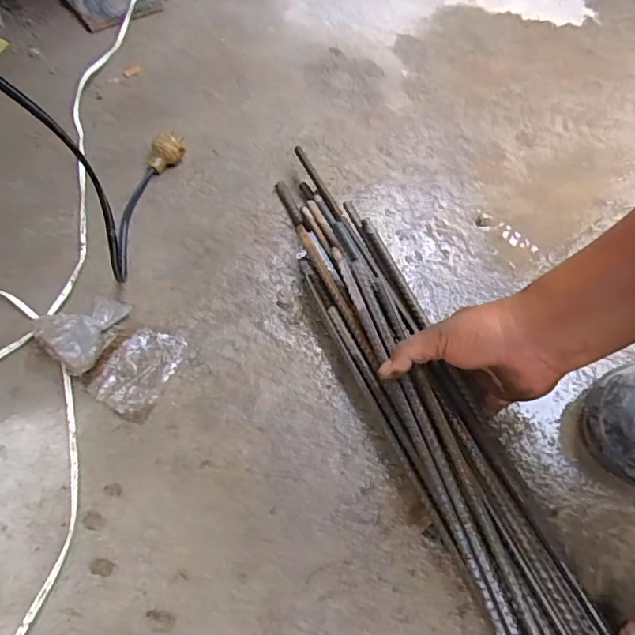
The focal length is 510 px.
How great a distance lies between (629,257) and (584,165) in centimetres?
39.7

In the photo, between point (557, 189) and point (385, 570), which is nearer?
point (385, 570)

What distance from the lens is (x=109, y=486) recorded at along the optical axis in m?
0.436

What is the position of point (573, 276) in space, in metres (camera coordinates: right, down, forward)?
(0.176, -0.028, 0.350)

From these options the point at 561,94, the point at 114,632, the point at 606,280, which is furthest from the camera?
the point at 561,94

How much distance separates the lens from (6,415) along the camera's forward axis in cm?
46.0

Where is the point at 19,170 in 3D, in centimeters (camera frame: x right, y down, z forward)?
(-35.9, -17.8, 61.1)

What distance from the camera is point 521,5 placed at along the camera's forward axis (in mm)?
842

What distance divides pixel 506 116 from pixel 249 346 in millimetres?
493

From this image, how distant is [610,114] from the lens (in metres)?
0.715

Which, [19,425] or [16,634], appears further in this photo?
[19,425]

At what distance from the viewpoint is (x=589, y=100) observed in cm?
73.7

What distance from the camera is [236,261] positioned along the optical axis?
21.94 inches

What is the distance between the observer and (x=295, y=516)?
1.418 ft

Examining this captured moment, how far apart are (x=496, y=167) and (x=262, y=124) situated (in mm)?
311

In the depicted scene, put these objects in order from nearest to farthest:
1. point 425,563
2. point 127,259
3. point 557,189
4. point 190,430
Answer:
point 425,563, point 190,430, point 127,259, point 557,189

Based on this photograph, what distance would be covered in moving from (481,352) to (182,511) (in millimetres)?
279

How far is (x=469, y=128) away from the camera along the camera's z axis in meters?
0.689

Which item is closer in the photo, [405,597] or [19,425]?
[405,597]

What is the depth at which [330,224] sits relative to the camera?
553 millimetres

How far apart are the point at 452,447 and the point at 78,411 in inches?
13.02

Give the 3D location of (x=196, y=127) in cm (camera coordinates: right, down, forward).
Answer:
(-15.7, -24.6, 65.7)

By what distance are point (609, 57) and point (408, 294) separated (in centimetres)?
59.7
